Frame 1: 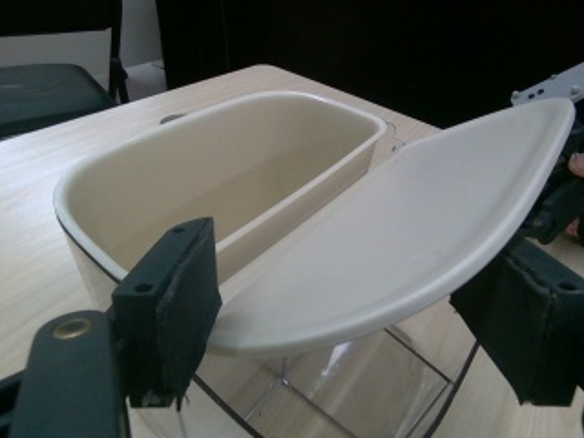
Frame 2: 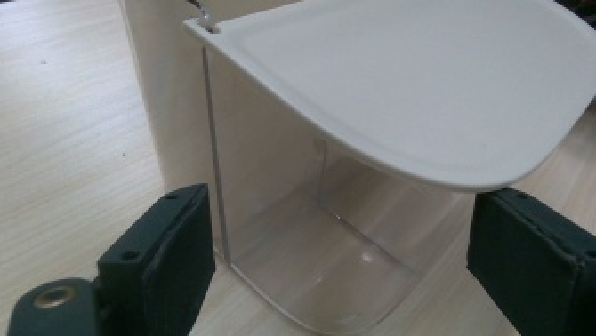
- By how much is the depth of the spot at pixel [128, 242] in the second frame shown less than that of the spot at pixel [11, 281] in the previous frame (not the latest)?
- 0.204 metres
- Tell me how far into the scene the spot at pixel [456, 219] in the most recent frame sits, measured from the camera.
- 0.234 metres
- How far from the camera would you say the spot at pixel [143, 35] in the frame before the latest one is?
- 1.882 metres
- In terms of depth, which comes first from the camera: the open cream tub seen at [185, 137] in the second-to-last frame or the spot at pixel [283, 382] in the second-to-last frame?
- the open cream tub seen at [185, 137] in the second-to-last frame
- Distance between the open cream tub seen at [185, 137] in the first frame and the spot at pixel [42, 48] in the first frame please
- 1.729 metres
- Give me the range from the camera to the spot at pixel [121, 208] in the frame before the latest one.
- 0.175 metres
